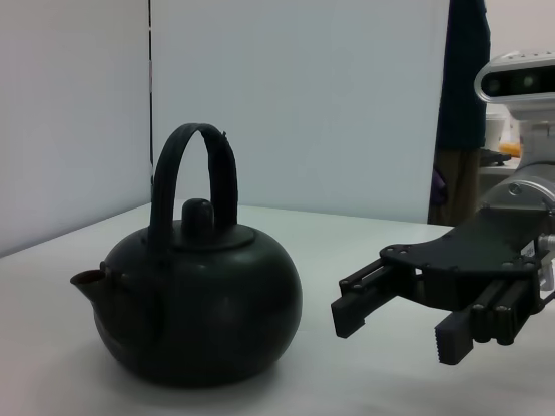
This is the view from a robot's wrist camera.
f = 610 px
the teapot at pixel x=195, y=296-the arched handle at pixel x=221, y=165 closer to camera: the teapot
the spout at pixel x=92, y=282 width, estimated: 16 mm
